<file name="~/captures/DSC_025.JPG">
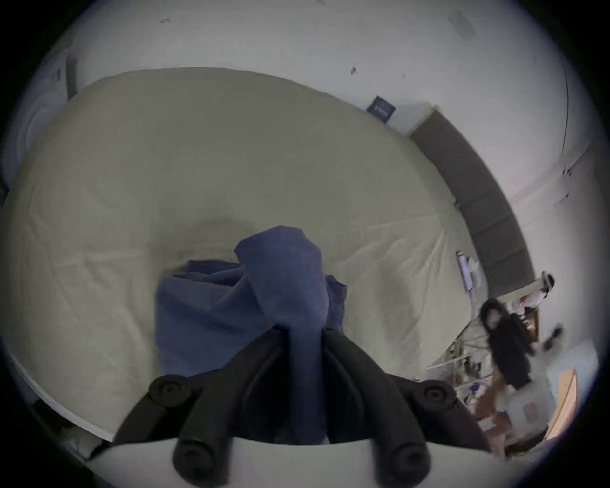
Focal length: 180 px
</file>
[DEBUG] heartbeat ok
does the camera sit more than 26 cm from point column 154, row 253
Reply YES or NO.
NO
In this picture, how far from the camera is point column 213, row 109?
31.5 cm
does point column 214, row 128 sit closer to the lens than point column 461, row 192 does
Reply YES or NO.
YES
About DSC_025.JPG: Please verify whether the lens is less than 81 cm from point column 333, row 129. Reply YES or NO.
YES
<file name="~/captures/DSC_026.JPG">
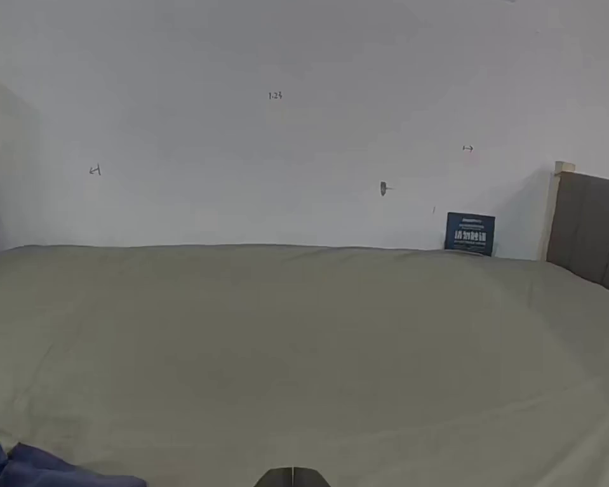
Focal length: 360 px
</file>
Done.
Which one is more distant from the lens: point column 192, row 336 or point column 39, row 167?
point column 39, row 167
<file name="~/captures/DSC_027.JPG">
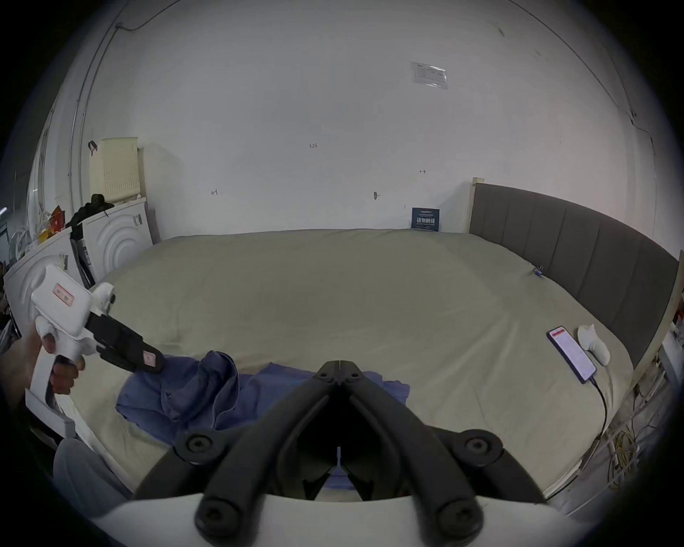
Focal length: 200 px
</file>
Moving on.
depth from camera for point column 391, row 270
59.3 cm
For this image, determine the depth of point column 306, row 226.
114.2 cm
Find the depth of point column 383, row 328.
36.8 cm
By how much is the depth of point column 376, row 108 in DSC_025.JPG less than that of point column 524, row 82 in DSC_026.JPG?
15.9 cm
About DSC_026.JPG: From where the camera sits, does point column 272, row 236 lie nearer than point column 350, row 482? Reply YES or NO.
NO
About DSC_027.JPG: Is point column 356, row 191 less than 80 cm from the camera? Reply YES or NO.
NO
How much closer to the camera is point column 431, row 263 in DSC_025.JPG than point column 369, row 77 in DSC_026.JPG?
63.0 cm
